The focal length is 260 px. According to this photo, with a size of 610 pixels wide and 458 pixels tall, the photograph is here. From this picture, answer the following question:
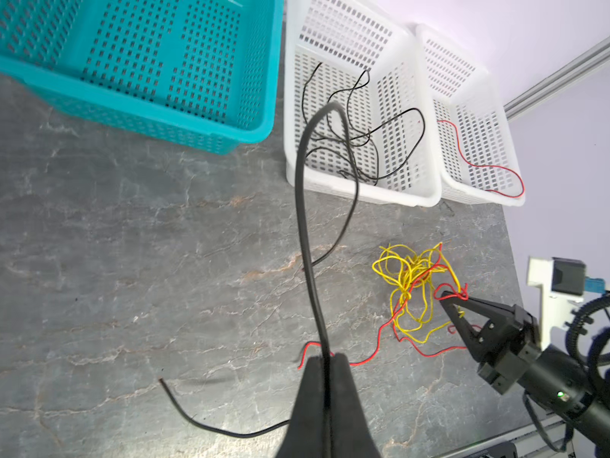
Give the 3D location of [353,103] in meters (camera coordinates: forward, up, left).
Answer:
(0.507, 0.234, -0.100)

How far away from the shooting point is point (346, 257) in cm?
42.0

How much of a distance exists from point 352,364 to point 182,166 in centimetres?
35.2

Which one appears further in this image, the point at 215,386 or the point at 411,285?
the point at 411,285

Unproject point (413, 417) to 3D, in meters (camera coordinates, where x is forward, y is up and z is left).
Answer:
(0.397, -0.276, -0.170)

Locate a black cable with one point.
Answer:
[313,293]

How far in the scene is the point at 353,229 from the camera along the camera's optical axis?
440 millimetres

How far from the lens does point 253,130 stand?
0.942ft

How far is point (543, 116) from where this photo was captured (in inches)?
25.32

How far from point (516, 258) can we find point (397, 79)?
0.540 metres

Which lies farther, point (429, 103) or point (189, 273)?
point (429, 103)

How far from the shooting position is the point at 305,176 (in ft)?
0.982

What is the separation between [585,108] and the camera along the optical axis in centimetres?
56.6

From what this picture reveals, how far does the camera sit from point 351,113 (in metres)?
0.498

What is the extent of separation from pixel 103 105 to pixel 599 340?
1.683 ft

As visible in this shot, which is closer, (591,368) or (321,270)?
(591,368)

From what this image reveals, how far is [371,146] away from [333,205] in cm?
15.5

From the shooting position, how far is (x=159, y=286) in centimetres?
31.0
